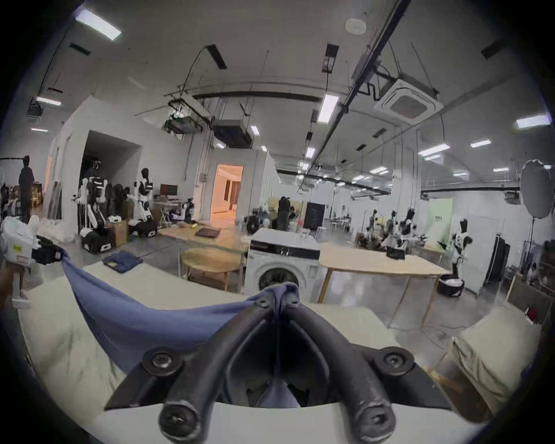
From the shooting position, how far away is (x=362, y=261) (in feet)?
4.72

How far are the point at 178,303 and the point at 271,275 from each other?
0.79 metres

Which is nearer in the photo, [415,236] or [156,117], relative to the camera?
[415,236]

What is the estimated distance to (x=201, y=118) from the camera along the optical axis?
176.83 inches

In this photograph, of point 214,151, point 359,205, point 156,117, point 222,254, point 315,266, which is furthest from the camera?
point 359,205

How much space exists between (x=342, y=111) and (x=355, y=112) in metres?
2.69

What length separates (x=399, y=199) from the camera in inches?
195.77

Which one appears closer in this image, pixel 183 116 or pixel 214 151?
pixel 183 116

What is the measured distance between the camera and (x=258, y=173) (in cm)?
613.7

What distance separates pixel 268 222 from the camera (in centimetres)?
282.7

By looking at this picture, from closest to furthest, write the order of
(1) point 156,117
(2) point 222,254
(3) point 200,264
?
(3) point 200,264 → (2) point 222,254 → (1) point 156,117

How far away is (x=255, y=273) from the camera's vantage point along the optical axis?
1326mm

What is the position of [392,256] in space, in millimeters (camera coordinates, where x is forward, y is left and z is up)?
(1645, -1396, -415)

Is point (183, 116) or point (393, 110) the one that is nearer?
point (393, 110)

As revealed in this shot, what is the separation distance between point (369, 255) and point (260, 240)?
1.29 metres

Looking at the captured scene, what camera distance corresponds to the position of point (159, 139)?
3.97 m

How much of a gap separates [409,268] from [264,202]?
20.389 ft

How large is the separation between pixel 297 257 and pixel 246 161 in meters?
5.64

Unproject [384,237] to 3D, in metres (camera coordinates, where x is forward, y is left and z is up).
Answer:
(4.551, -3.438, -0.480)

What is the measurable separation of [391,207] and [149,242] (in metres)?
7.72

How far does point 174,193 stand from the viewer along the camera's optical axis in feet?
15.94

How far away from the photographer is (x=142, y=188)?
2791 millimetres

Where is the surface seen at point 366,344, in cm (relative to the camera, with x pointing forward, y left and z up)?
(57.2, -43.4, -59.6)
